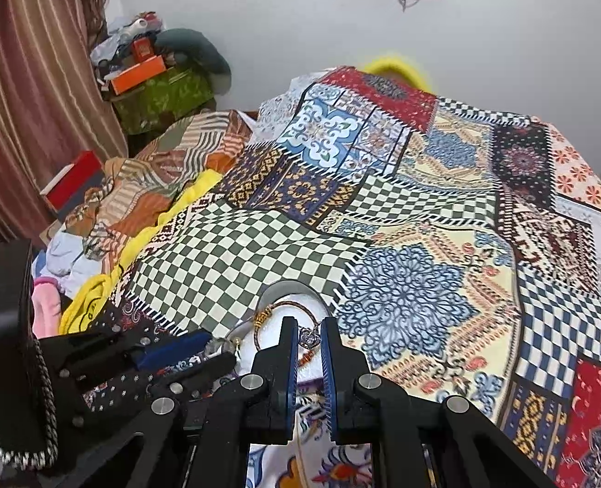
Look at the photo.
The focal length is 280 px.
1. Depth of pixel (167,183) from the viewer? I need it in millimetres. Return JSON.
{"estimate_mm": 814}
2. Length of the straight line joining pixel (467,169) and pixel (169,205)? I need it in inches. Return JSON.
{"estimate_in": 27.1}
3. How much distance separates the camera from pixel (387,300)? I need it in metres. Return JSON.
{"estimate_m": 0.246}
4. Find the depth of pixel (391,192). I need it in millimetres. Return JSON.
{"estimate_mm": 412}
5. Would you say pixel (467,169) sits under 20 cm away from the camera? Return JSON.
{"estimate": false}
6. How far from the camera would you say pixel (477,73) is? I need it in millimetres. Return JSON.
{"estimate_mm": 872}
